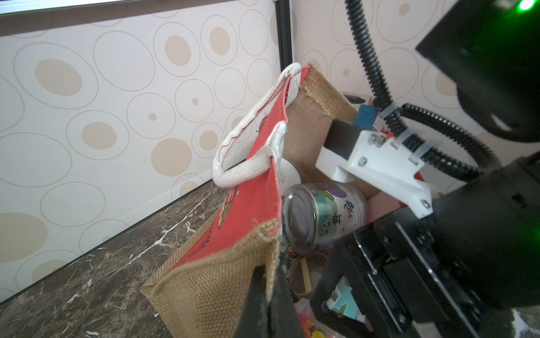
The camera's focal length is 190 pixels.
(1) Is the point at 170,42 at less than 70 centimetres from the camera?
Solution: yes
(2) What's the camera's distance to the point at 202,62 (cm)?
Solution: 48.7 centimetres
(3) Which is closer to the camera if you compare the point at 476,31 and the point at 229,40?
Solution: the point at 476,31
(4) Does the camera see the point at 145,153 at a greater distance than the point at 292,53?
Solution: no
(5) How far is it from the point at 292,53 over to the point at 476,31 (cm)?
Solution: 62.3 centimetres
